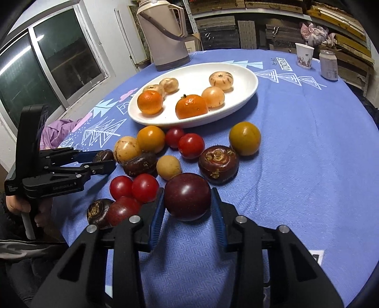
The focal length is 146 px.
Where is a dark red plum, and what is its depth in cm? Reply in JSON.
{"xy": [187, 196], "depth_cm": 10.3}
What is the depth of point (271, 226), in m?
0.101
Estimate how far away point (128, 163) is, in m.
0.158
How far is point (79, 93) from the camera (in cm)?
102.4
